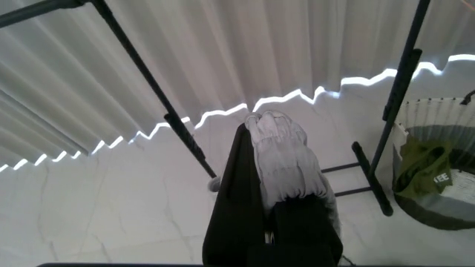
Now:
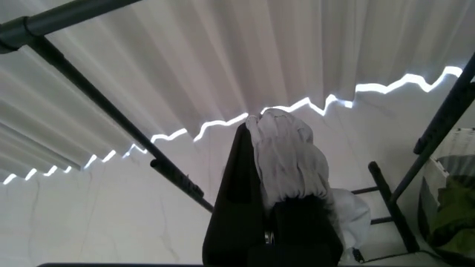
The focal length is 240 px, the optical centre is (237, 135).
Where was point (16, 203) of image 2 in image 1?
[26, 186]
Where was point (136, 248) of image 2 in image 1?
[140, 222]
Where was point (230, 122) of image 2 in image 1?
[228, 111]
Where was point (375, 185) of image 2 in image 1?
[357, 161]
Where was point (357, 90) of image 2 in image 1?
[343, 82]
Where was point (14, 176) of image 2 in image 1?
[25, 162]
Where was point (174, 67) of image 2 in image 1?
[181, 56]
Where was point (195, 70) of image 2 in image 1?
[199, 59]
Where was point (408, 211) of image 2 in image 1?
[384, 181]
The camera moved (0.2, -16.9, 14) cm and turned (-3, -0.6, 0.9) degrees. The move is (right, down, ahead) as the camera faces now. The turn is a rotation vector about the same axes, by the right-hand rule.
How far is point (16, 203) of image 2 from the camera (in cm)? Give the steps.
Same point in image 1: (26, 186)
Lens distortion: small
Without the rotation = (26, 186) rotated by (3, 0.6, -0.9) degrees = (33, 176)
Disparity in y = 176 − 203 = -27 px
Pixels from centre = 176 − 135 = 41 px
Depth = (focal length × move down − pixels from centre × move ahead) ÷ disparity = (240 × (-16.9) − 41 × 14) ÷ (-27) = (-4056 − 574) ÷ (-27) = -4630 ÷ (-27) = 171.5 cm
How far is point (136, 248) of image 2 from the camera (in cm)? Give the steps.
Same point in image 1: (140, 222)
Lens distortion: small
Without the rotation = (140, 222) rotated by (3, 0.6, -0.9) degrees = (146, 209)
Disparity in y = 209 − 248 = -39 px
Pixels from centre = 209 − 135 = 74 px
Depth = (focal length × move down − pixels from centre × move ahead) ÷ disparity = (240 × (-16.9) − 74 × 14) ÷ (-39) = (-4056 − 1036) ÷ (-39) = -5092 ÷ (-39) = 130.6 cm
